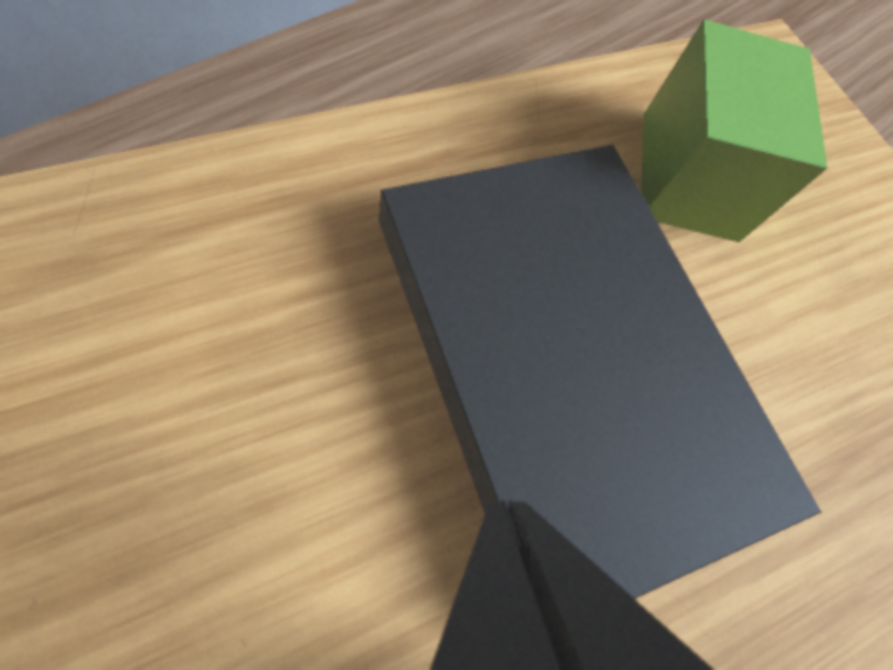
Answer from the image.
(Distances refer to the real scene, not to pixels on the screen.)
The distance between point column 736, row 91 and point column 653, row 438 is 15.8 cm.
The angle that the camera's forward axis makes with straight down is 24°.
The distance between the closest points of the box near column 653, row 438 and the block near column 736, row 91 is 1.3 cm.
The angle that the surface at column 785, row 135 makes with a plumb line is 90°.
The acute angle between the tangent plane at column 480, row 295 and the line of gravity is 90°.
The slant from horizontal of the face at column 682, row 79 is 90°.
